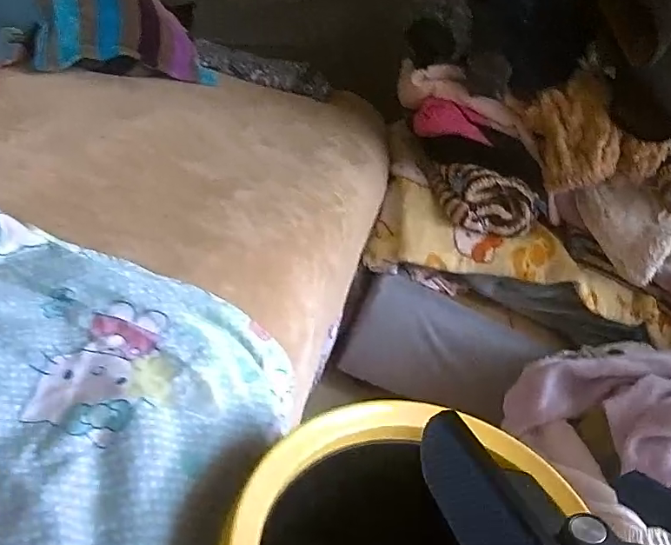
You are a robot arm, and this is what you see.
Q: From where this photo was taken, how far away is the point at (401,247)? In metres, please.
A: About 0.991 metres.
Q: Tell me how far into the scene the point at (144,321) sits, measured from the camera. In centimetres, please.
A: About 35.2 centimetres.
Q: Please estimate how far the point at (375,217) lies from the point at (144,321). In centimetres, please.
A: About 68.7 centimetres.
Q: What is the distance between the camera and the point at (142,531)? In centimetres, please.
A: About 23.5 centimetres.
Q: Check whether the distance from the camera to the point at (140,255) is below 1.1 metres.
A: Yes.
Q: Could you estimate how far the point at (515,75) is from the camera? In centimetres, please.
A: About 88.3 centimetres.
